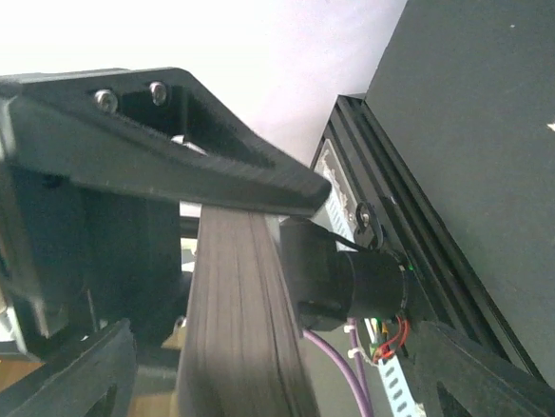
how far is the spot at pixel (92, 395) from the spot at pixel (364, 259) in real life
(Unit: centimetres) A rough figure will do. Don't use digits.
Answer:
twenty-eight centimetres
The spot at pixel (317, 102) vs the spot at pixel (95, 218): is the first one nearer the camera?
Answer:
no
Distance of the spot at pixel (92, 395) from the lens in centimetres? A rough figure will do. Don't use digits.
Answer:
seven centimetres
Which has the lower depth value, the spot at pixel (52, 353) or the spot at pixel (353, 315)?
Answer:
the spot at pixel (52, 353)
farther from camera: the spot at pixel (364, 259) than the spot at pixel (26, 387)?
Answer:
yes
